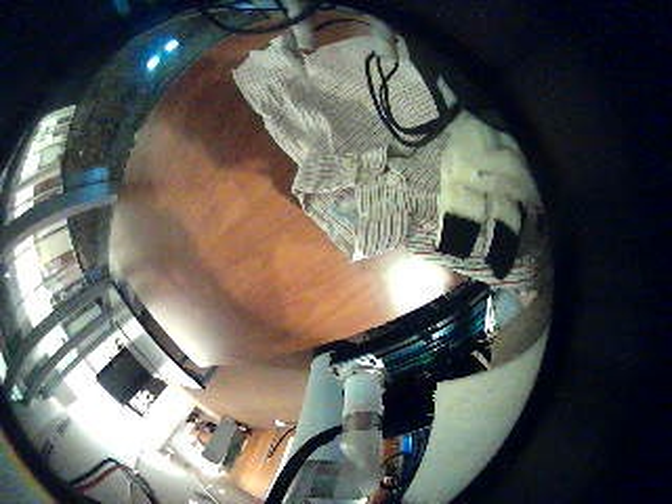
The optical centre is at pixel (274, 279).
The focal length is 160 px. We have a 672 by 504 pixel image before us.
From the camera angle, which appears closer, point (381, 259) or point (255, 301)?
point (381, 259)

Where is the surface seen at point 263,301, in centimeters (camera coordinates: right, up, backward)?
(-1.8, -4.0, -28.1)

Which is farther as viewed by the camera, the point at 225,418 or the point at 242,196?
the point at 225,418

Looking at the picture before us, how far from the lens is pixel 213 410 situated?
14.113ft

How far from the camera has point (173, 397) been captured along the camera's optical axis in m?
4.270

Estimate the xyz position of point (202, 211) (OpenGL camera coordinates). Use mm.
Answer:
(-120, 116, -239)

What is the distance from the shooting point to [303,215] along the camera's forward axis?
0.196 metres

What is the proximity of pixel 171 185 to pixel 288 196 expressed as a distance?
8.95 inches

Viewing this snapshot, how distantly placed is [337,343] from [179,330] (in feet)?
3.816

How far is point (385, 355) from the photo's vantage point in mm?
307

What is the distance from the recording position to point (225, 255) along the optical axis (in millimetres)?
263

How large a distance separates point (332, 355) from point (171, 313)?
493mm

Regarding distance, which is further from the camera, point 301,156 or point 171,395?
point 171,395

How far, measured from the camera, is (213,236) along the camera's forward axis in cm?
25.5

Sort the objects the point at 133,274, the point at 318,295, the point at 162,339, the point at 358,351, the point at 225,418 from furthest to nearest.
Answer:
the point at 225,418
the point at 162,339
the point at 133,274
the point at 358,351
the point at 318,295

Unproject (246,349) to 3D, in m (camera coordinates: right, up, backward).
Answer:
(-0.066, -0.175, -0.368)

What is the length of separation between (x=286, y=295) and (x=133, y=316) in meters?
0.872

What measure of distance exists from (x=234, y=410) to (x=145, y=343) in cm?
391.4

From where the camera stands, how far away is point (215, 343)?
40.7 centimetres

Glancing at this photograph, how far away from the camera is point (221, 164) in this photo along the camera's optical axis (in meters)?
0.195

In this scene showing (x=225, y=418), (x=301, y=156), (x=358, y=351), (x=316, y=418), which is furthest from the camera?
(x=225, y=418)

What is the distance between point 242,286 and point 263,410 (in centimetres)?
347.2

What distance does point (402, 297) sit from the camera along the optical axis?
0.195m
